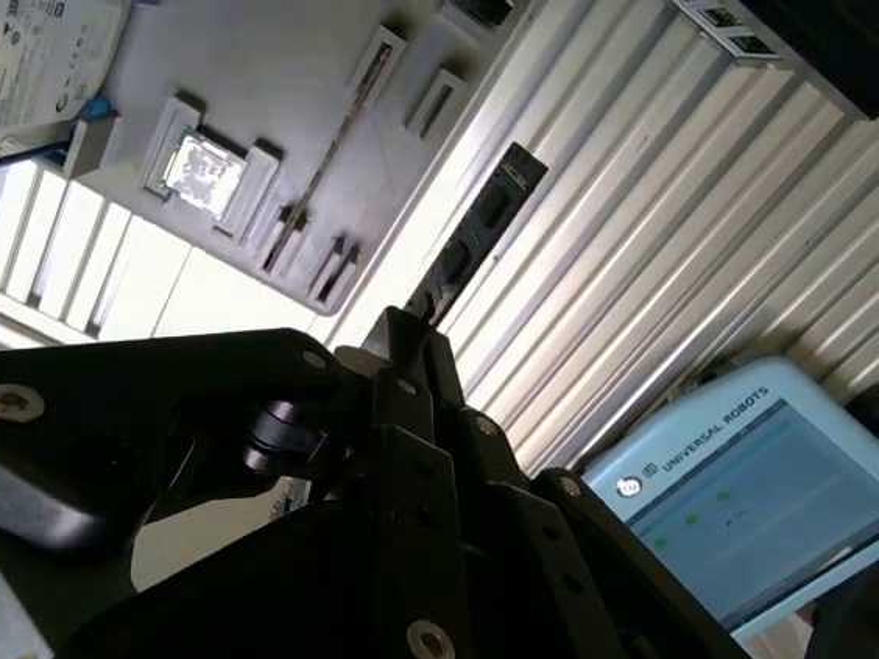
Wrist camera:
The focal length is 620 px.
Does the right side of the frame lie nearer to the square silver processor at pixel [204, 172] than the left side does?
Answer: no
Panning which way, right or left, would carry the square silver processor out of view before it ever reaches the centre?
Answer: right
